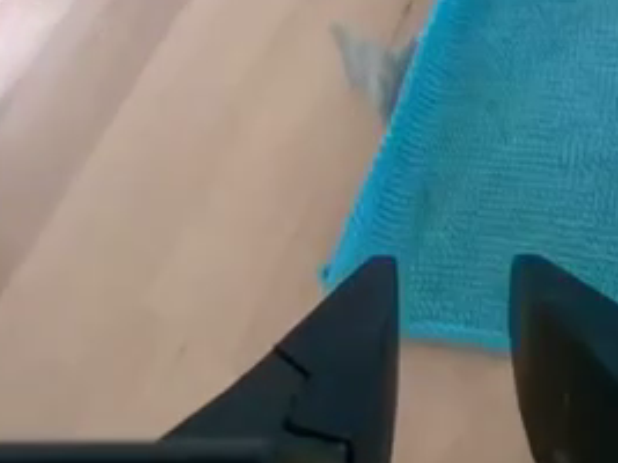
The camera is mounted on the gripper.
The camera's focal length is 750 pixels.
Tell me the distance from the viewpoint to point (600, 5). Use centimeters. Return JSON. -> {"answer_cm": 16.9}
How far away does point (350, 77) sit from the point where this was shot in centimeters? Return JSON. -> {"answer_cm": 19.7}
Point (508, 253) is how far from the camera in centimeters? Return JSON. -> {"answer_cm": 16.3}
Is point (52, 93) farther from the camera than point (137, 276), or is it the other way around? Return JSON. -> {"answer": "point (52, 93)"}
